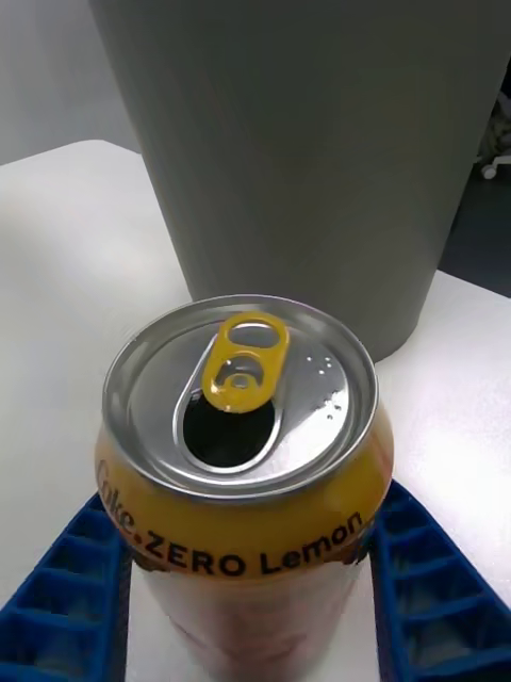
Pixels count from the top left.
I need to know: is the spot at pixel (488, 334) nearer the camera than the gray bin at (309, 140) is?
No.
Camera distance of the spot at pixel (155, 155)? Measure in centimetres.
19.8 cm.
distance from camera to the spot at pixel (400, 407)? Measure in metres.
0.237 m.
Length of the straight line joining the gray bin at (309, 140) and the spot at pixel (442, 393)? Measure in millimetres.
161 mm.
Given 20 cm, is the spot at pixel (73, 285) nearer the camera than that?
No.
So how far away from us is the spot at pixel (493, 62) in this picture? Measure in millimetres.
159 mm.
